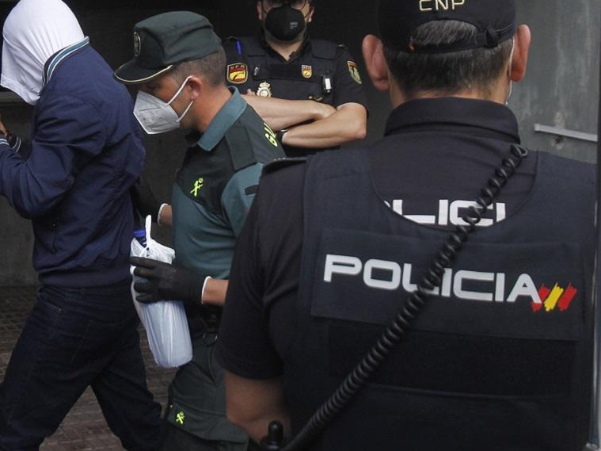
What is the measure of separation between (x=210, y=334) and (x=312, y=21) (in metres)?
3.94

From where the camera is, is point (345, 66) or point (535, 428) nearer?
point (535, 428)

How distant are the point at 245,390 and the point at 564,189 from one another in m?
0.74

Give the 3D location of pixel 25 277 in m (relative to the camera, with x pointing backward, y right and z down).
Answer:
(-8.55, -2.00, 0.37)

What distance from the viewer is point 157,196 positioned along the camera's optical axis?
339 inches

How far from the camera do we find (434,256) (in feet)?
6.35

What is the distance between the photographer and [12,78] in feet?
14.0

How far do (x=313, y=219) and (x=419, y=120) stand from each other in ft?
0.83

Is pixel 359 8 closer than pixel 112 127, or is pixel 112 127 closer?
pixel 112 127

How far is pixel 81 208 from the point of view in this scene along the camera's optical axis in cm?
410

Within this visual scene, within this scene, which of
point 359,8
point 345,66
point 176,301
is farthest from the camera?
point 359,8

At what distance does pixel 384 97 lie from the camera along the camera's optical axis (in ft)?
22.5

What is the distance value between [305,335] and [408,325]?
7.9 inches

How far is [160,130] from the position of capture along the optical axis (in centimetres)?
406

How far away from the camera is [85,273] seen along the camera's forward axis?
163 inches

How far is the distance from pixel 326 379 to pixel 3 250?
6713mm

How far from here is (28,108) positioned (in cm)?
835

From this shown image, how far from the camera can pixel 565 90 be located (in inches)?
207

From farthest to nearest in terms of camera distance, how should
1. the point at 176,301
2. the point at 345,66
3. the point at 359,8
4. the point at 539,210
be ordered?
the point at 359,8, the point at 345,66, the point at 176,301, the point at 539,210

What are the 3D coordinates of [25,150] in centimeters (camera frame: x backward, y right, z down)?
(-432, -101, -27)

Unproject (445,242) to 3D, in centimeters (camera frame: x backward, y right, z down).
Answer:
(-193, 23, 3)

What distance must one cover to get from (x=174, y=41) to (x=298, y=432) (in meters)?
1.92
